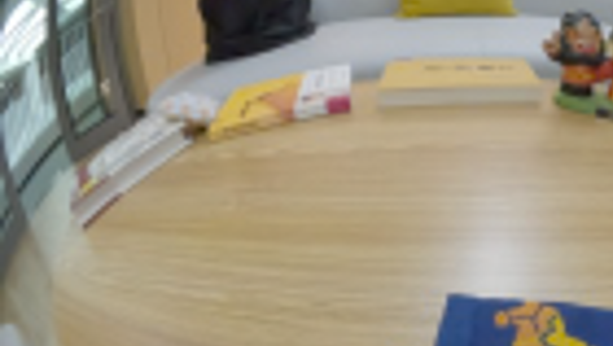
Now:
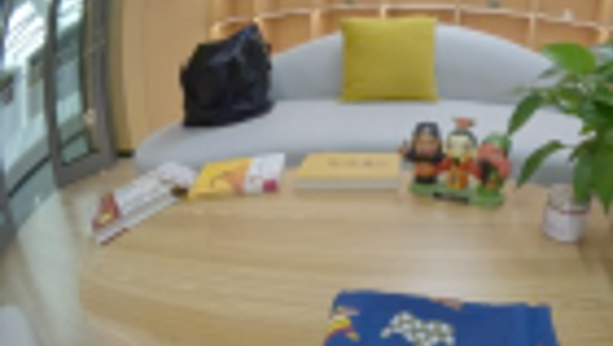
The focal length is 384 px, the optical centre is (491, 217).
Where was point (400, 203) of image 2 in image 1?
[550, 123]
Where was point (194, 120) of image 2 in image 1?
[219, 53]
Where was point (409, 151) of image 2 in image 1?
[558, 48]
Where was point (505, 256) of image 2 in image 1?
out of view
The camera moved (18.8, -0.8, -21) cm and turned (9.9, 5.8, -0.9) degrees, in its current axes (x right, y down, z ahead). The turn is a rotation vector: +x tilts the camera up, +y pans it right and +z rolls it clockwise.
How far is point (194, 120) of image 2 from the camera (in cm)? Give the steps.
Match in image 1: (219, 53)
Lens distortion: too large to triangulate
Estimated depth ≈ 106.0 cm
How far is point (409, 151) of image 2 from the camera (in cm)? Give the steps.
Match in image 1: (558, 48)
Lens distortion: too large to triangulate
Estimated depth ≈ 67.1 cm
